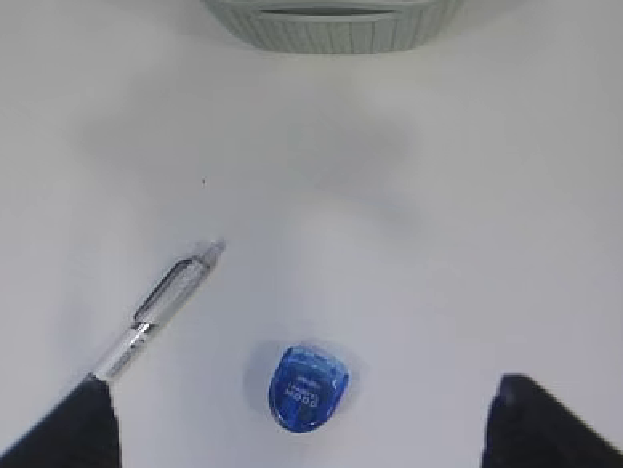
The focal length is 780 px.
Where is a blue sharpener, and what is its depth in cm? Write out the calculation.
Location: (308, 388)
Opposite edges: (285, 429), (324, 350)
Size in the image = √((324 - 285)² + (429 - 350)²) = 88 px
Actual size ≈ 4.7 cm
Depth = focal length × actual size / size in the image = 780 × 4.7 / 88 = 41.7 cm
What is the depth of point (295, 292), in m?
0.428
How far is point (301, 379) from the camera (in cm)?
40.1
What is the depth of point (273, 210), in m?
0.436
